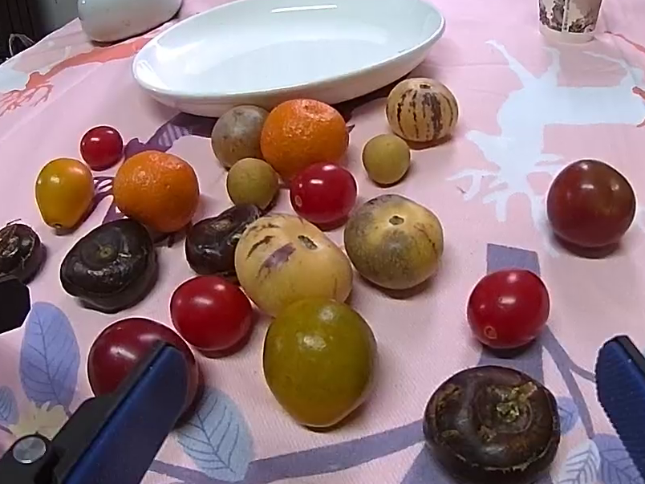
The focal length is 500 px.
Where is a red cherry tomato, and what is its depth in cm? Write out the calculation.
Position in the image: (509, 307)
Opposite edges: (467, 309), (549, 309)
Apparent span = 549 - 467 = 82 px
Physical span ≈ 3.0 cm
Depth = focal length · physical span / apparent span = 500 · 3.0 / 82 = 18.3 cm
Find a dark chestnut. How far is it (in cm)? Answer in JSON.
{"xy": [490, 426], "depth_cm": 13.3}
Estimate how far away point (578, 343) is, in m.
0.177
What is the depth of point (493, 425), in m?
0.134
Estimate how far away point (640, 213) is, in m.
0.227
